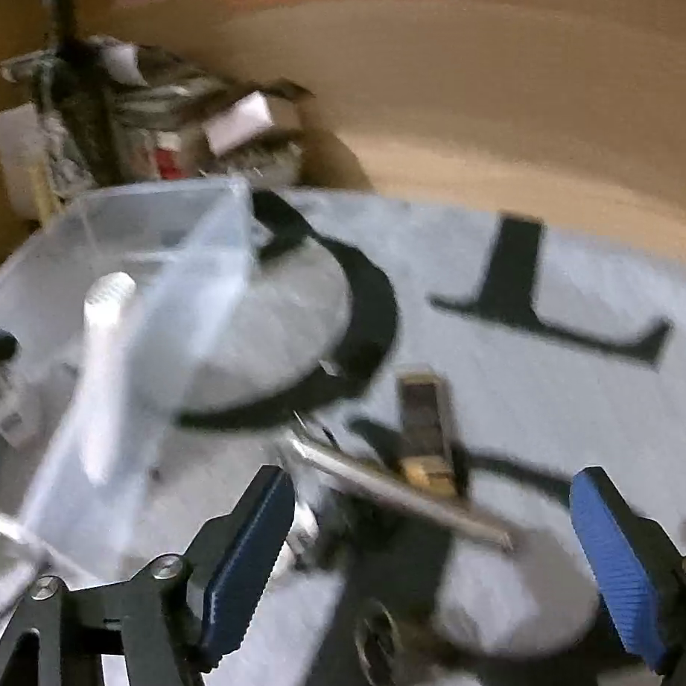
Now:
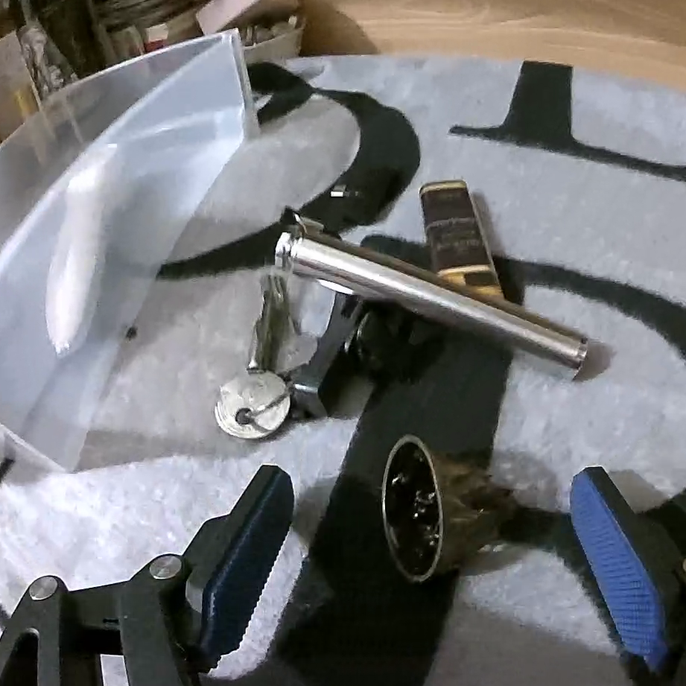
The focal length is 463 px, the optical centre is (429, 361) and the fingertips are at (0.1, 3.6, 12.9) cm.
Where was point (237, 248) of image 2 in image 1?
[242, 412]
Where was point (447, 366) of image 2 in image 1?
[407, 542]
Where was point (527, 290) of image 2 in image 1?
[475, 476]
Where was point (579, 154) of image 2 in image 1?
[537, 332]
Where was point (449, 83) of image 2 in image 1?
[431, 240]
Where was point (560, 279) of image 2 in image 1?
[503, 467]
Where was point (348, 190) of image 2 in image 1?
[338, 369]
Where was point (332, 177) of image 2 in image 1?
[324, 345]
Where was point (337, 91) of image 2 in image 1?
[331, 240]
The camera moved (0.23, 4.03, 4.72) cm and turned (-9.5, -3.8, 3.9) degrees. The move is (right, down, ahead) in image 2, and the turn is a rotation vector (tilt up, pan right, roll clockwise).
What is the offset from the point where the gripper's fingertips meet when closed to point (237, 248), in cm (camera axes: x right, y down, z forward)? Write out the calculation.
In image 1: (242, 412)
Lens distortion: too large to triangulate
Depth ≈ 17.9 cm
Right of the camera ≈ -8.1 cm
Down from the camera ≈ -4.8 cm
From the fingertips = (right, down, depth) − fingertips = (-8.1, -4.8, 17.9) − (0.1, 3.6, 12.9) = (-8.2, -8.4, 5.0) cm
Would closing now pinch that exact spot? no
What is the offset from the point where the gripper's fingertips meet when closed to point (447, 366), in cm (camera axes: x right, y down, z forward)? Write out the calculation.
In image 1: (407, 542)
Lens distortion: too large to triangulate
Depth ≈ 13.9 cm
Right of the camera = (x − centre x) × depth / focal length = (447 − 429) × 13.9 / 463 = 0.5 cm
Down from the camera = (y − centre y) × depth / focal length = (366 − 361) × 13.9 / 463 = 0.2 cm
From the fingertips = (right, down, depth) − fingertips = (0.5, 0.2, 13.9) − (0.1, 3.6, 12.9) = (0.4, -3.4, 1.0) cm
Would closing now pinch that exact spot? no
